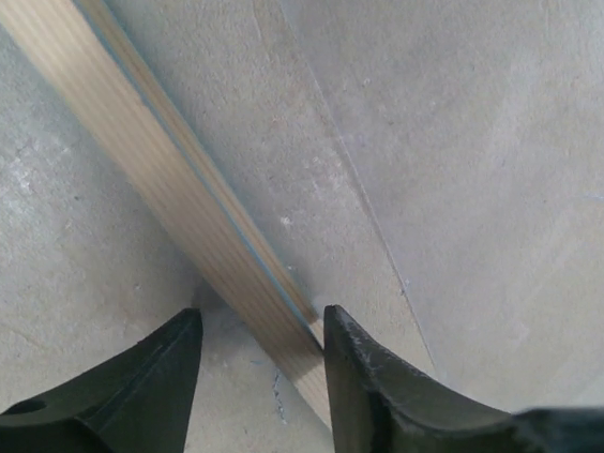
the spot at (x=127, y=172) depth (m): 0.115
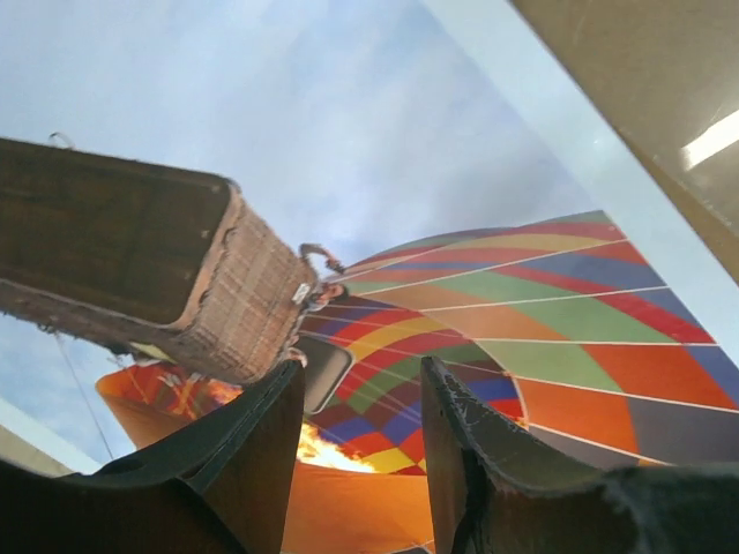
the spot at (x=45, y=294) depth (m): 0.217
